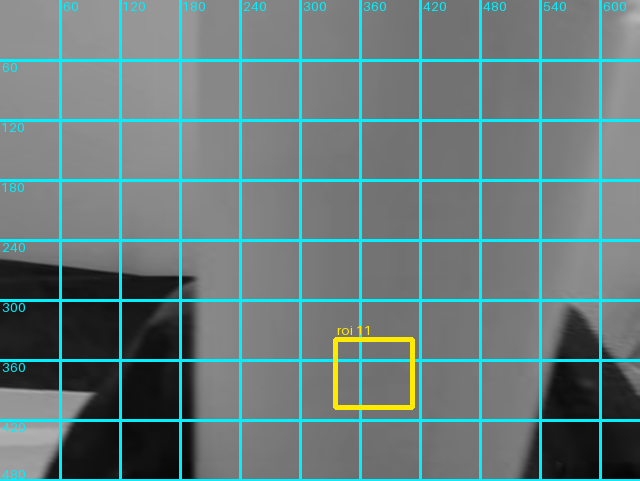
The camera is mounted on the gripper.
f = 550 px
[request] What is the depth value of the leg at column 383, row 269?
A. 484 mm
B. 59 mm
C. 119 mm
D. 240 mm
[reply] B
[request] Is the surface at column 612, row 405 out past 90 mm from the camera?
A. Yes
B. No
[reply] B
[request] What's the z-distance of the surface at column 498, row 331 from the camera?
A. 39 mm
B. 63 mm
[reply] B
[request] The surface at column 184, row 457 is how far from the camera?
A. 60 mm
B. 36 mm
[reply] A
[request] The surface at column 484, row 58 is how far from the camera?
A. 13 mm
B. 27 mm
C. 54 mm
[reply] C
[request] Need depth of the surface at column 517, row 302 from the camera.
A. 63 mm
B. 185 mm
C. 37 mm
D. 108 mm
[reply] A
